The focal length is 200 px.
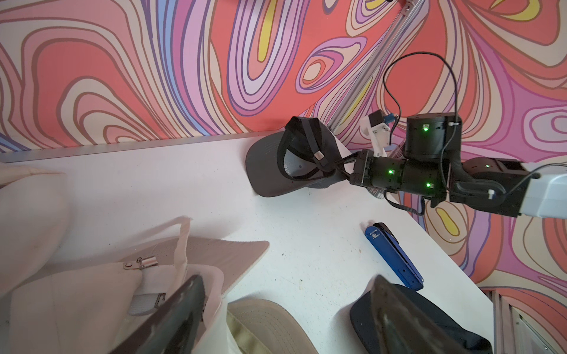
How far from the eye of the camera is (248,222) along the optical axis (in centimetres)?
38.1

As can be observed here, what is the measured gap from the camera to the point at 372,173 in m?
0.377

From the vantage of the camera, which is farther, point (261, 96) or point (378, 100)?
point (378, 100)

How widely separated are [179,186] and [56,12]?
25.5cm

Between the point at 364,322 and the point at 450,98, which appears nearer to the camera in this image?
the point at 364,322

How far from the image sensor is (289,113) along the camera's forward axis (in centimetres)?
65.8

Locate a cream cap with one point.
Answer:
(91, 291)

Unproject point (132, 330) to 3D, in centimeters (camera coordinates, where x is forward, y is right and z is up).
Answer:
(21.8, -16.7, -16.1)

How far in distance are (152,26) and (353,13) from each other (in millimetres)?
483

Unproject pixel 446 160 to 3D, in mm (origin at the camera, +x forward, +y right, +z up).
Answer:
(310, 252, 19)

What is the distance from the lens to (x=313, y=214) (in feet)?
1.542

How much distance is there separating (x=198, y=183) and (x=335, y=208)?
1.101 ft

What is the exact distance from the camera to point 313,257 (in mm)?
394

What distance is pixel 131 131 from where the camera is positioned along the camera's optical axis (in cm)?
39.0

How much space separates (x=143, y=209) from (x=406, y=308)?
1.185ft

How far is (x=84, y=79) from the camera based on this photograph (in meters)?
0.297

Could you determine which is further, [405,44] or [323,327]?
[405,44]

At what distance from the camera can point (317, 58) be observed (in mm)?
564
